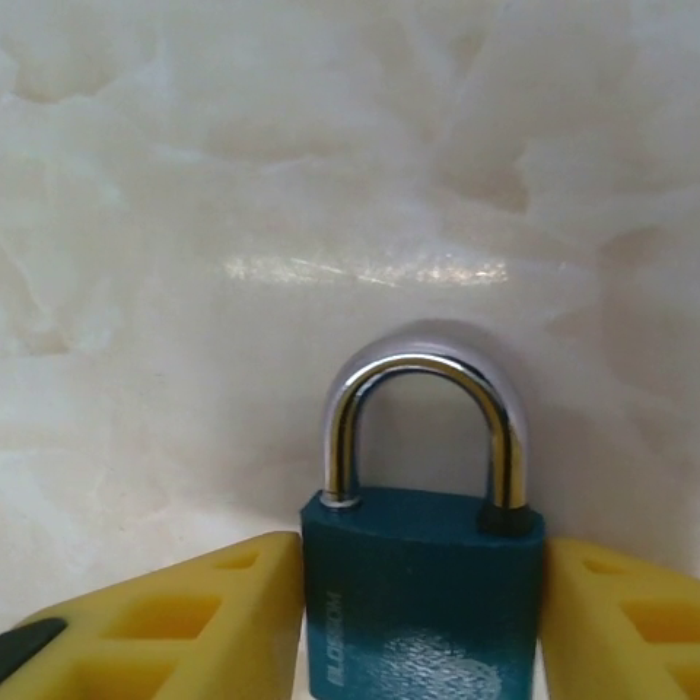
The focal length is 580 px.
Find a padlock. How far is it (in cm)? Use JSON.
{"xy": [423, 579], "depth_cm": 8.3}
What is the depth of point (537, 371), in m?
0.086
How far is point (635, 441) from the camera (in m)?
0.085
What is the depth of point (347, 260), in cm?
8.9
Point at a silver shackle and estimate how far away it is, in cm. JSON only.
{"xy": [394, 356], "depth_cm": 8.7}
